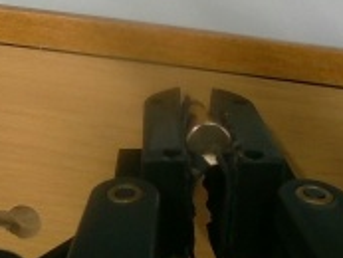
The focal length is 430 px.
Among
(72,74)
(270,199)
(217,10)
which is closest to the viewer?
(270,199)

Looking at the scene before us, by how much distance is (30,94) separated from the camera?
11.5 cm

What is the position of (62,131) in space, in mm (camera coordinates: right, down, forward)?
(-30, 1, 117)

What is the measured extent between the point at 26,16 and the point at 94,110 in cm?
3.0

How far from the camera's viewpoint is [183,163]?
7.9cm

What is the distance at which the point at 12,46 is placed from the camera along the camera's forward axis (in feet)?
0.366

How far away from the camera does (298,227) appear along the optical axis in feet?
0.215

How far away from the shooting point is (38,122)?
0.116 meters

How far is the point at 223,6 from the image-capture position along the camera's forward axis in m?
0.199

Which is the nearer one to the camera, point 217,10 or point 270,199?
point 270,199

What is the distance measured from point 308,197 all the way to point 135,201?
2.9cm

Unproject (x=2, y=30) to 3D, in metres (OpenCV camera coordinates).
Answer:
(-0.045, -0.026, 0.110)

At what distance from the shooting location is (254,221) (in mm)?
79

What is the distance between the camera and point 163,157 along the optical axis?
0.079 metres

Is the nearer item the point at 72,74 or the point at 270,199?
the point at 270,199

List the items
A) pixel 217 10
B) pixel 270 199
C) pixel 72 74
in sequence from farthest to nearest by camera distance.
pixel 217 10 > pixel 72 74 > pixel 270 199

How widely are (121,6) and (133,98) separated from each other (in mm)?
94

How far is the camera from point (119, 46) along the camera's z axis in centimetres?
11.4

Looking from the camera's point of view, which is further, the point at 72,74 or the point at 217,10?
the point at 217,10

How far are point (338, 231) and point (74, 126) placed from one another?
74 millimetres

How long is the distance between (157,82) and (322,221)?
6.1cm

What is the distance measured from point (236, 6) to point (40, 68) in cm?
11.5

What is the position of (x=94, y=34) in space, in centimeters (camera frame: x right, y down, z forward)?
(-2.1, -2.5, 11.3)
